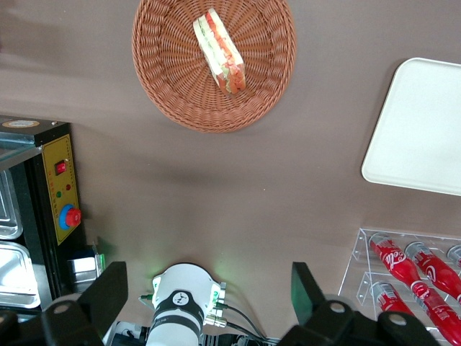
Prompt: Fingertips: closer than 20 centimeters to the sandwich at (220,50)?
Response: no

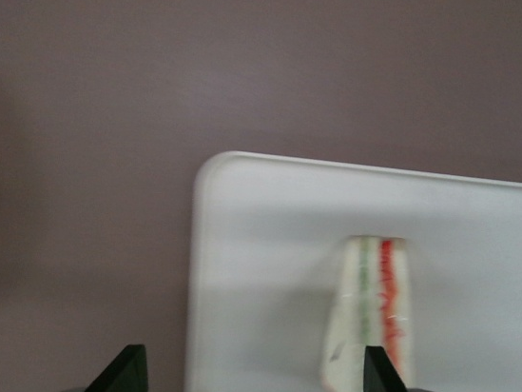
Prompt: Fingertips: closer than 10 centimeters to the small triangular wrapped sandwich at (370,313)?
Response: no

